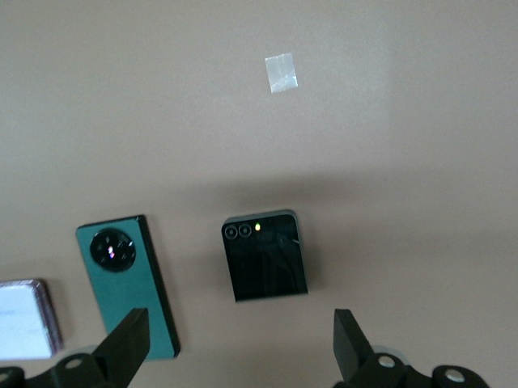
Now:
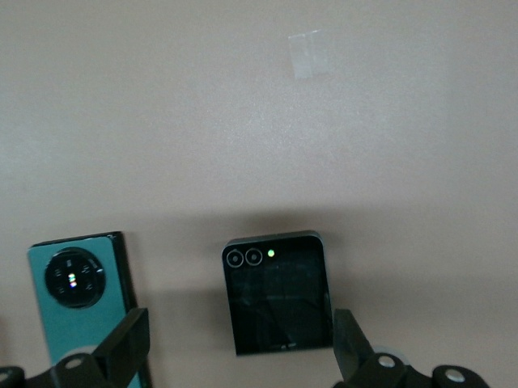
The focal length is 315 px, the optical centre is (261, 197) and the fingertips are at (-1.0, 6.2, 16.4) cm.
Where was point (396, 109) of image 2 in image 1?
[351, 114]
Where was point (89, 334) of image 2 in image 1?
[126, 291]
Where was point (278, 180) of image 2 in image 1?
[261, 171]
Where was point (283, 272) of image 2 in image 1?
[267, 240]
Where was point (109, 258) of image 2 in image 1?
[137, 235]
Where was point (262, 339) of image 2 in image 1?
[254, 290]
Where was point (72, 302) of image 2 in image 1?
[112, 268]
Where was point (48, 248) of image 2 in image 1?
[91, 229]
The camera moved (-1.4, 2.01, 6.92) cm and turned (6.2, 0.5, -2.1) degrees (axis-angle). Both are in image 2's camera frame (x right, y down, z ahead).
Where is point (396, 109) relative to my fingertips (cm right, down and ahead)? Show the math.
Match in image 1: (351, 114)
Lens distortion: small
Corrected for the turn = (351, 114) rotated by (-6.2, -0.5, 2.1) degrees = (348, 153)
Shift in x = 348 − 396 = -48 px
Pixels from centre = 348 − 261 = 87 px
Depth = (focal length × move right − pixels from centre × move ahead) ÷ shift = (315 × (-1.4) − 87 × 6.92) ÷ (-48) = (-441 − 602.04) ÷ (-48) = -1043.04 ÷ (-48) = 21.7 cm
Right of the camera = (x − centre x) × depth ÷ focal length = (396 − 261) × 21.7 ÷ 315 = 9.3 cm
Down from the camera = (y − centre y) × depth ÷ focal length = (109 − 197) × 21.7 ÷ 315 = -6.1 cm
Offset = (right, down, depth) − fingertips = (9.3, -6.1, 21.7) − (-1.0, 6.2, 16.4) = (10.3, -12.3, 5.3) cm
Between the fingers? no
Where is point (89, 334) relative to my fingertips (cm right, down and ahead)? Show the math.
Match in image 1: (126, 291)
Lens distortion: small
Corrected for the turn = (126, 291) rotated by (-6.2, -0.5, 2.1) degrees = (113, 325)
Shift in x = 113 − 89 = 24 px
Pixels from centre = 113 − 261 = -148 px
Depth = (focal length × move right − pixels from centre × move ahead) ÷ shift = (315 × (-1.4) − (-148) × 6.92) ÷ 24 = (-441 − (-1024.16)) ÷ 24 = 583.16 ÷ 24 = 24.3 cm
Right of the camera ≈ -13.4 cm
Down from the camera ≈ 10.7 cm
Offset = (right, down, depth) − fingertips = (-13.4, 10.7, 24.3) − (-1.0, 6.2, 16.4) = (-12.4, 4.5, 7.9) cm
Between the fingers? no
